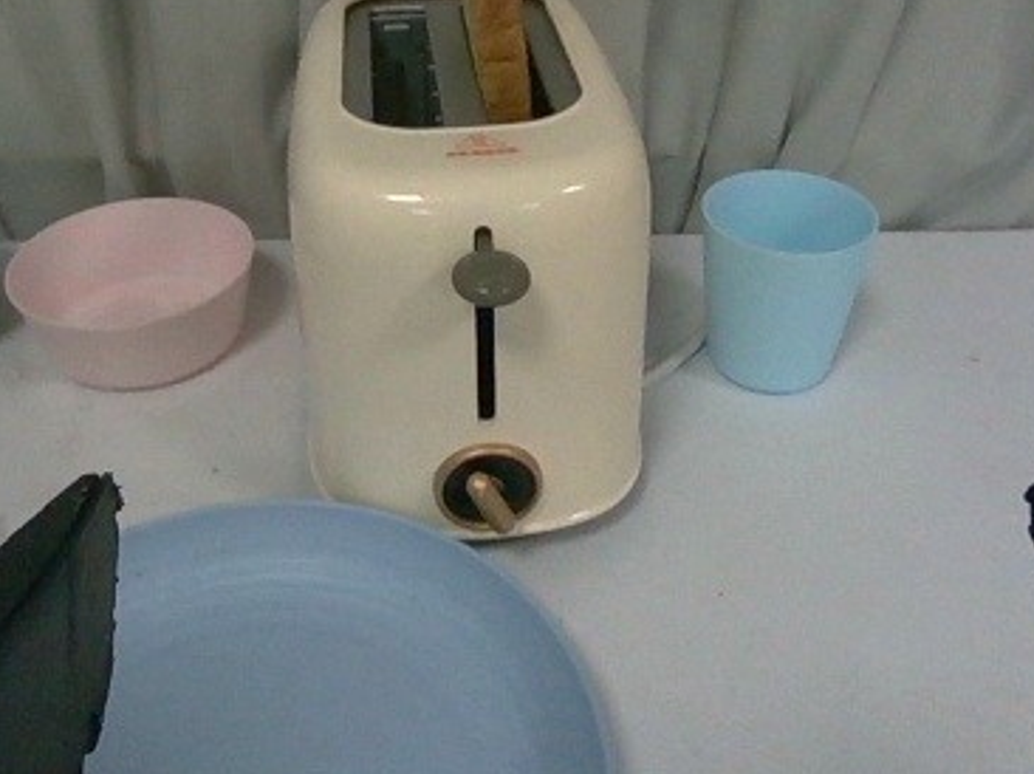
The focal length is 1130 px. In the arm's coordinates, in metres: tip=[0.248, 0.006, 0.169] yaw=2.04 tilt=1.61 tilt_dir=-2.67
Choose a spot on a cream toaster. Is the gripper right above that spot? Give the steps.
Cream toaster: pixel (470, 249)
Spot straight below the gripper: below the picture
Error right in the picture ≈ -0.004 m
Error up in the picture ≈ 0.245 m
Picture right, in the arm's axes = (cos(yaw), sin(yaw)) = (cos(2.04), sin(2.04)) = (-0.452, 0.892)
Picture up, in the arm's axes = (-sin(yaw), cos(yaw)) = (-0.892, -0.452)
Move = error right · picture right + error up · picture up = -0.004 · (-0.452, 0.892) + 0.245 · (-0.892, -0.452) = (-0.217, -0.114) m
Target = tip + move = (0.248, 0.006) + (-0.217, -0.114) = (0.031, -0.108) m
Distance to move = √((-0.217)² + (-0.114)²) = 0.245 m
Lined up (within 0.02 m)? 0.245 ≥ 0.02, so no
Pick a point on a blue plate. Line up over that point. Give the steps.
Blue plate: pixel (348, 707)
Spot straight below the gripper: below the picture
Error right in the picture ≈ -0.046 m
Error up in the picture ≈ 0.178 m
Picture right, in the arm's axes = (cos(yaw), sin(yaw)) = (cos(2.04), sin(2.04)) = (-0.452, 0.892)
Picture up, in the arm's axes = (-sin(yaw), cos(yaw)) = (-0.892, -0.452)
Move = error right · picture right + error up · picture up = -0.046 · (-0.452, 0.892) + 0.178 · (-0.892, -0.452) = (-0.138, -0.121) m
Target = tip + move = (0.248, 0.006) + (-0.138, -0.121) = (0.110, -0.115) m
Distance to move = √((-0.138)² + (-0.121)²) = 0.184 m
Already lined up (within 0.02 m)? 0.184 ≥ 0.02, so no
